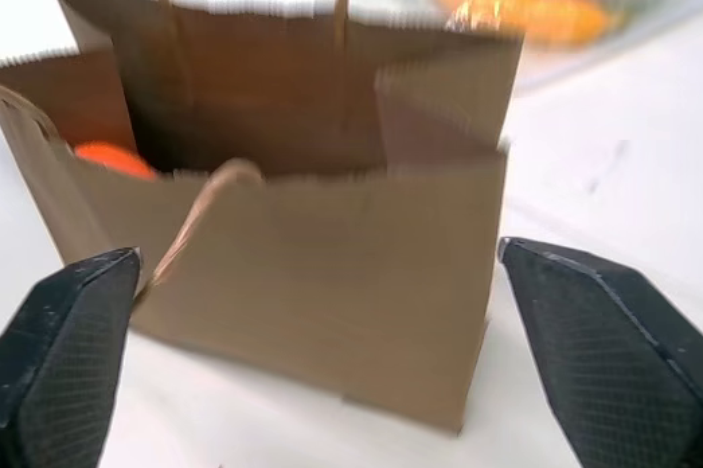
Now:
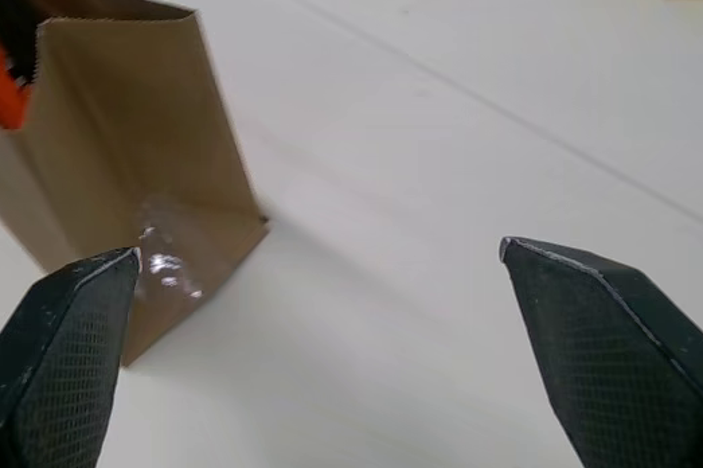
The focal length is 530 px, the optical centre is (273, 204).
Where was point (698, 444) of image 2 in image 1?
on the gripper
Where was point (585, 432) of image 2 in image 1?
on the gripper
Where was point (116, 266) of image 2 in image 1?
on the gripper
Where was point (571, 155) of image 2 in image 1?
out of view
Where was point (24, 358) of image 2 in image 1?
on the gripper
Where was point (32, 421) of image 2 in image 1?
on the gripper
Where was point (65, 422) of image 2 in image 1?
on the gripper
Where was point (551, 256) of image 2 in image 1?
on the gripper
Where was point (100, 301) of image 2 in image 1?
on the gripper
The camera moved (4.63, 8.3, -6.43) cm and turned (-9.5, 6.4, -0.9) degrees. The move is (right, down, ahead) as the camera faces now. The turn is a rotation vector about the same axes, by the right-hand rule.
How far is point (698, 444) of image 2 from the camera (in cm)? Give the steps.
Match in image 1: it moves with the camera, so can't triangulate
Estimated depth ≈ 5.7 cm
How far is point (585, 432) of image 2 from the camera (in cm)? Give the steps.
Match in image 1: it moves with the camera, so can't triangulate
Estimated depth ≈ 7.6 cm
